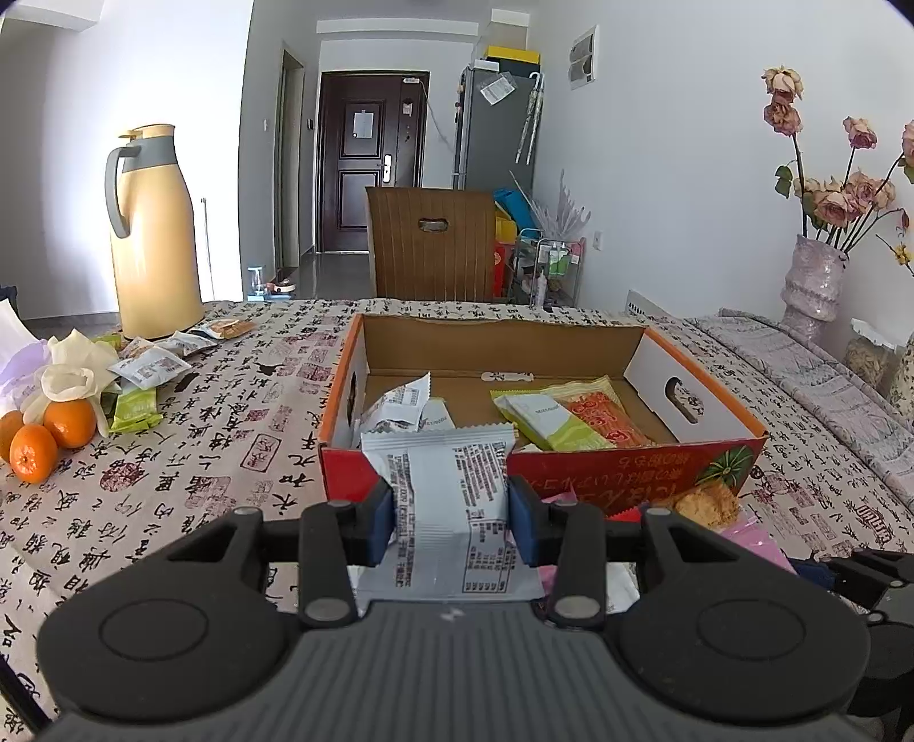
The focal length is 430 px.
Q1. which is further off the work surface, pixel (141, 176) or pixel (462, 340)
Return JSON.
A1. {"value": "pixel (141, 176)"}

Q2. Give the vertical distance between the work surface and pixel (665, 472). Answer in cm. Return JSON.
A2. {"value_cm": 4.6}

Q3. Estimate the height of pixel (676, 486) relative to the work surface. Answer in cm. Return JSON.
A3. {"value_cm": 3.0}

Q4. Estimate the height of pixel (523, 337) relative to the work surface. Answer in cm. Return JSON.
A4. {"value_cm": 4.8}

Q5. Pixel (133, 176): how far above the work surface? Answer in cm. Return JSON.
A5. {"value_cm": 23.4}

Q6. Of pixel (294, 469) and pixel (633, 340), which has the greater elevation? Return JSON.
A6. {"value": "pixel (633, 340)"}

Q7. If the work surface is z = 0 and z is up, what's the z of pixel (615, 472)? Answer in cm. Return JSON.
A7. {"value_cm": 5.1}

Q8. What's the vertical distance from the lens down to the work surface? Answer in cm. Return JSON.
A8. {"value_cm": 21.4}

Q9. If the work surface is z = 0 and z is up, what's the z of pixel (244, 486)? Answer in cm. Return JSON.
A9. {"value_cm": 0.0}

